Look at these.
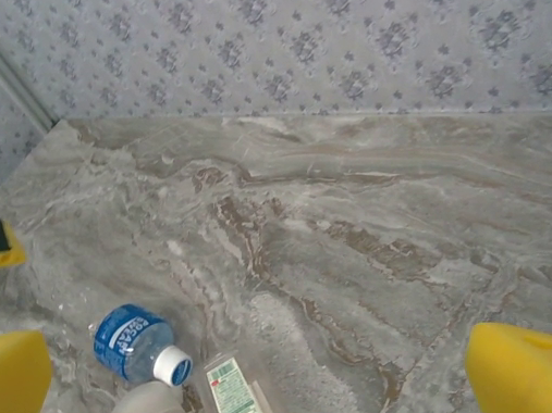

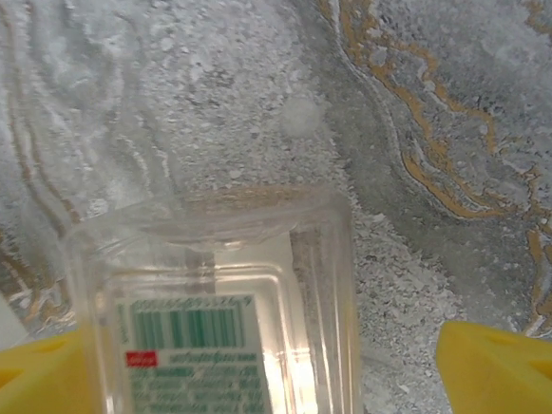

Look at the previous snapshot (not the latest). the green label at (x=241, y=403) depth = 32.8 cm
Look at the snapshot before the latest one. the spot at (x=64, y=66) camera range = 74.9 cm
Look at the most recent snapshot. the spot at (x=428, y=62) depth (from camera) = 10.8 cm
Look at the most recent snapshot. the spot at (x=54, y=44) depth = 11.7 cm
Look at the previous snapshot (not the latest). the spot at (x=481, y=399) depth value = 9.4 cm
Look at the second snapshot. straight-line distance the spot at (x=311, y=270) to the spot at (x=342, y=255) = 1.1 cm
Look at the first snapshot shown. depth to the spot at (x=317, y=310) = 42.6 cm
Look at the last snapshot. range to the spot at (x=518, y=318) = 11.6 cm
